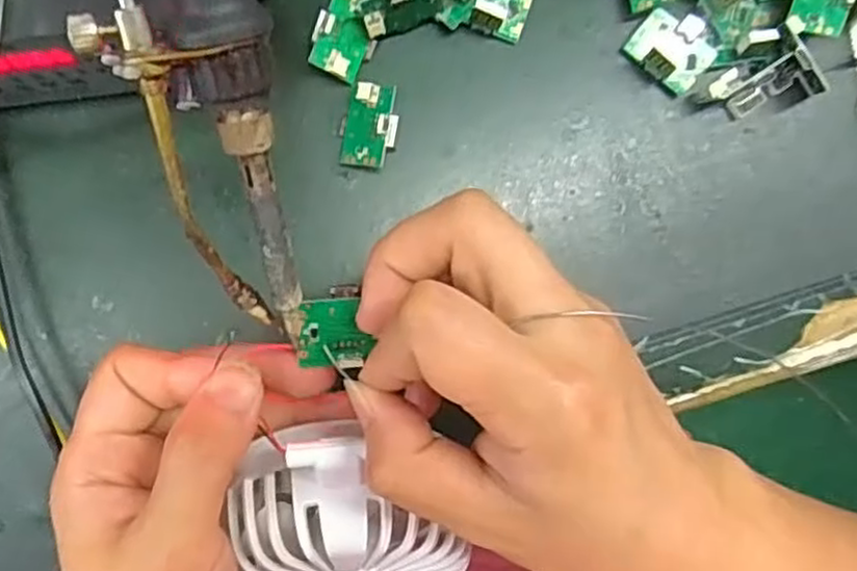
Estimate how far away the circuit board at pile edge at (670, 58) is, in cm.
29.4
